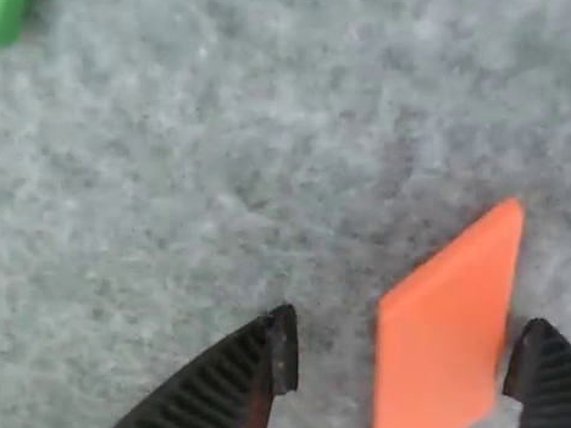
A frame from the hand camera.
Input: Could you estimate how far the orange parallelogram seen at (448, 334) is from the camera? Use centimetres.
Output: ~10.7 cm.
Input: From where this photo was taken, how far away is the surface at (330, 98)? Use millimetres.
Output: ~99 mm.
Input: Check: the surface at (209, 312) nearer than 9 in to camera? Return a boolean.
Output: True
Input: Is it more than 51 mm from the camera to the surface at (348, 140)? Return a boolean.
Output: True
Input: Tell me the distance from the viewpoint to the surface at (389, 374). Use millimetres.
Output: ~110 mm.
